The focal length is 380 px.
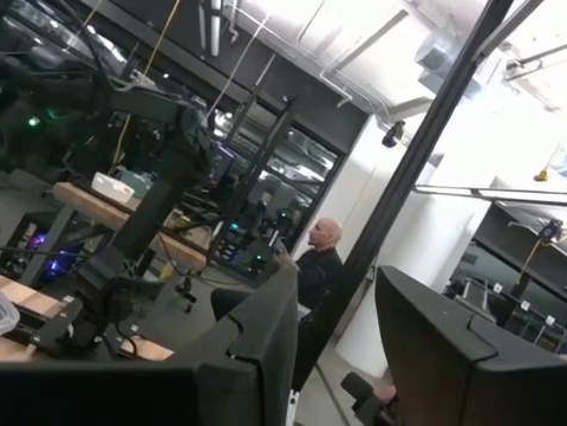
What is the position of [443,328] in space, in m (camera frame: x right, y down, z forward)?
(0.029, 0.021, 0.067)

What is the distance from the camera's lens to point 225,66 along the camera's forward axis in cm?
472.1

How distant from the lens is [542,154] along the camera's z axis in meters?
3.252

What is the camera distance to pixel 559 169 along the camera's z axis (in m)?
3.177

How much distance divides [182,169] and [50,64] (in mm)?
256

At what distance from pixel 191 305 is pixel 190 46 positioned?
3.037m

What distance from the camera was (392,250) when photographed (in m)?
4.441

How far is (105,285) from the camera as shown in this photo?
24.40 inches

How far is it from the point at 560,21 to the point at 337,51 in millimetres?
2206

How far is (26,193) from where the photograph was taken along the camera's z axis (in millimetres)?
3889

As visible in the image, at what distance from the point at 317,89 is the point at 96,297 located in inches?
185.52

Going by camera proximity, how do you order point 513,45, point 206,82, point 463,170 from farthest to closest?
point 206,82, point 463,170, point 513,45

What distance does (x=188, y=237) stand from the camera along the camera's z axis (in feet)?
7.069

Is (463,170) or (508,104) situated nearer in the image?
(508,104)

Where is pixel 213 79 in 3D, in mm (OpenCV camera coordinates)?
(-844, -1610, 4707)

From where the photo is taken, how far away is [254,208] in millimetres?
4922

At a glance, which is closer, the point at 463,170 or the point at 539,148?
the point at 539,148

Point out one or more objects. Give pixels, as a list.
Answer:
- person (315, 266)
